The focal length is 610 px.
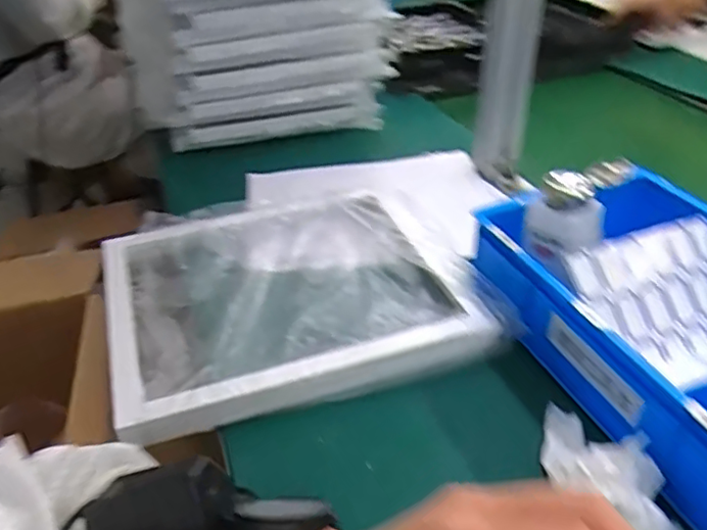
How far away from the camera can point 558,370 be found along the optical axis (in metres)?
0.509

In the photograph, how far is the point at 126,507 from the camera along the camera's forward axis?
0.953 ft

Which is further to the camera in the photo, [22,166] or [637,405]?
[22,166]

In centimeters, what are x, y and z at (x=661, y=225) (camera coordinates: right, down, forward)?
(27.1, -3.5, 54.3)

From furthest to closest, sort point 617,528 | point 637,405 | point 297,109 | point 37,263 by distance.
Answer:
point 37,263 → point 297,109 → point 637,405 → point 617,528

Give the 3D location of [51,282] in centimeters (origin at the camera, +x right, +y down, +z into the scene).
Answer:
(-50.9, 2.9, 102.2)

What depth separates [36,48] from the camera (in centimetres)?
187.8

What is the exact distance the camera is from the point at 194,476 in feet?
0.909

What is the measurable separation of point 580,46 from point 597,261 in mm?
758

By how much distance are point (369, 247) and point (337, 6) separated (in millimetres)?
374

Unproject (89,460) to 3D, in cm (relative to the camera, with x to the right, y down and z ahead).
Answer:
(-15.6, 11.5, 35.7)

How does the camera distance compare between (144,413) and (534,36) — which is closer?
(144,413)

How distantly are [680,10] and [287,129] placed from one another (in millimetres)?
702

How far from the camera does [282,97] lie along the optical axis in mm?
898

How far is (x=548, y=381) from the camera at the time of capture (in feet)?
1.705

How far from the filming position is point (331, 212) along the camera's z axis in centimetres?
69.2

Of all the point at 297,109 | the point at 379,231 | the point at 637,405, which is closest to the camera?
the point at 637,405

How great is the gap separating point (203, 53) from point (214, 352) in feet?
1.533

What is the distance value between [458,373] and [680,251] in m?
0.223

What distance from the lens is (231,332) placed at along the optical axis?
564 millimetres

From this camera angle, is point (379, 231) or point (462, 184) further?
point (462, 184)

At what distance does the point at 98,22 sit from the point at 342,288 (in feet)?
5.076

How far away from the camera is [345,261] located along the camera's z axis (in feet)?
2.145
